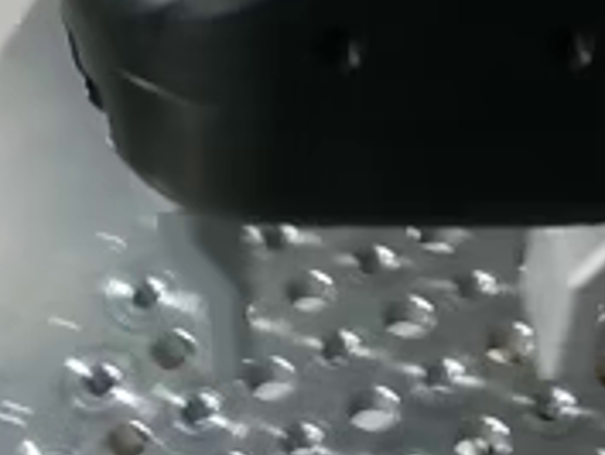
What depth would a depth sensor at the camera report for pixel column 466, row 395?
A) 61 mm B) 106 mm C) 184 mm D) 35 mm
C)
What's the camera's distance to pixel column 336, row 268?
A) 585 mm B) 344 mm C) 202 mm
C)
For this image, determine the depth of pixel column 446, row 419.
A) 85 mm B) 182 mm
B)
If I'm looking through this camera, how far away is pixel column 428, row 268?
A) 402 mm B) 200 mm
B)
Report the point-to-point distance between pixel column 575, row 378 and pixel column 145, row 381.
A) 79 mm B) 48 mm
A)
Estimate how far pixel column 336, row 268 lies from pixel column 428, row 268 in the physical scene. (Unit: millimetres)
18 mm.
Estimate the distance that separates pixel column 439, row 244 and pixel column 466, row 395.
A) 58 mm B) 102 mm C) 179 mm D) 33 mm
D)
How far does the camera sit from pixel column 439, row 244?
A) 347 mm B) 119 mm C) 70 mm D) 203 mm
D)
